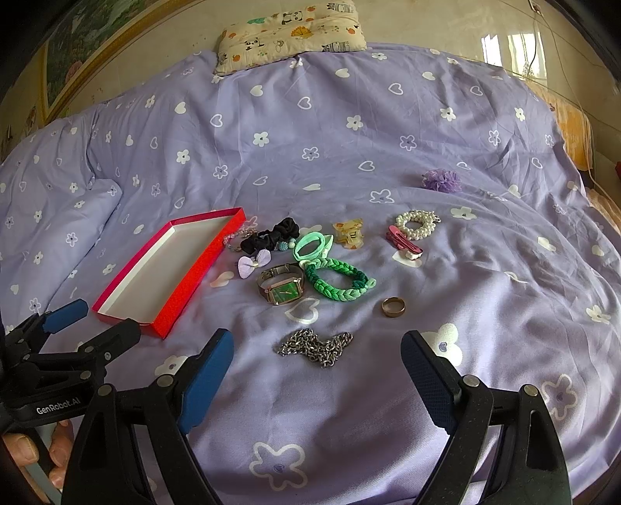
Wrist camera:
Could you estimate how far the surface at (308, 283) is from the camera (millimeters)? 269 mm
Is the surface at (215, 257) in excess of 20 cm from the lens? Yes
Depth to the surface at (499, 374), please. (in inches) 5.3 in
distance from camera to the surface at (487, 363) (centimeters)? 14.1 cm
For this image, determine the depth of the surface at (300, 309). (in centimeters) 23.6 cm
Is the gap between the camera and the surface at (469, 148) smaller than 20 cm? No
